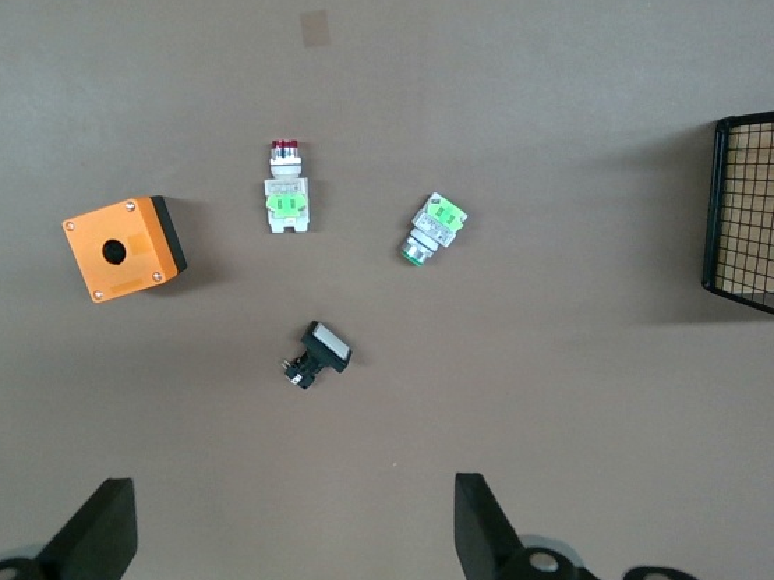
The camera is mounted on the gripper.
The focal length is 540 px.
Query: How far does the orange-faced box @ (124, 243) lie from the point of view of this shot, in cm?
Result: It's 46.2 cm away.
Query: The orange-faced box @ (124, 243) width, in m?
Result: Somewhere near 0.089 m.
